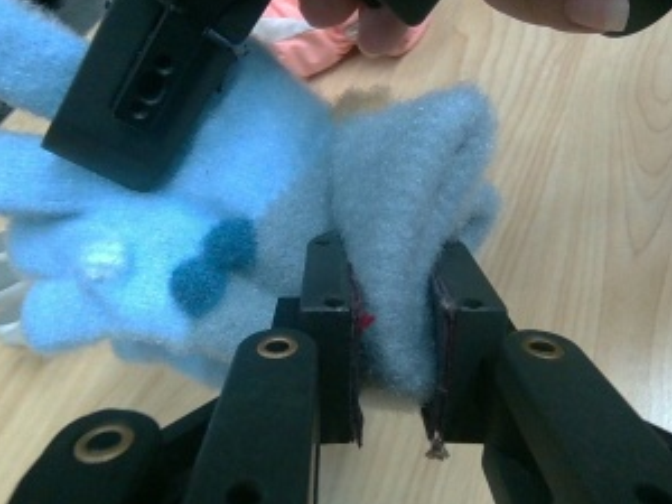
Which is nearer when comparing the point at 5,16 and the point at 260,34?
the point at 5,16

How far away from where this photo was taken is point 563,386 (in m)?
0.062

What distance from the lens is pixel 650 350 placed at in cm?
19.1

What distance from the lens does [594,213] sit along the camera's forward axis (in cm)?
22.9

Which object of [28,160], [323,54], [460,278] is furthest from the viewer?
[323,54]

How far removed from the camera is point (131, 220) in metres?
0.111

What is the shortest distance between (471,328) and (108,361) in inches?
9.05

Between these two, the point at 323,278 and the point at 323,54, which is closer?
the point at 323,278

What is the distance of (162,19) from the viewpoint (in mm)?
87

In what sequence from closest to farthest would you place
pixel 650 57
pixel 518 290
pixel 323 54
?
pixel 518 290 → pixel 650 57 → pixel 323 54

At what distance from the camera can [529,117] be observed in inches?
10.64

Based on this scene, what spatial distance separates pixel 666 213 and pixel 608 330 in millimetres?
66

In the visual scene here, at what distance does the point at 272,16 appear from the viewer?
30.7 cm

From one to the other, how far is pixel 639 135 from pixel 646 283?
0.283ft

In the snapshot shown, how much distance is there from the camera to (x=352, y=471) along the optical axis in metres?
0.194

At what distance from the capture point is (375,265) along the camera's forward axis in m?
0.084

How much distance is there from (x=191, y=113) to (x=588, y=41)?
28.1cm

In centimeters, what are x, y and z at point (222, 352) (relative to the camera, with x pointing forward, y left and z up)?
(10.2, 2.4, -2.1)

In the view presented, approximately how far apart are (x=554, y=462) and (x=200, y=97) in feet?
0.289

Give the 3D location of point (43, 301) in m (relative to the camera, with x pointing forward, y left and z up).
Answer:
(0.114, 0.069, -0.012)

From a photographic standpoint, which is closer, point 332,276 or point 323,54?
point 332,276

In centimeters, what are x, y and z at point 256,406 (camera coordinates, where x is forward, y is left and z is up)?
(5.8, 0.9, -1.8)

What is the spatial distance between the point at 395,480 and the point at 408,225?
0.462 ft
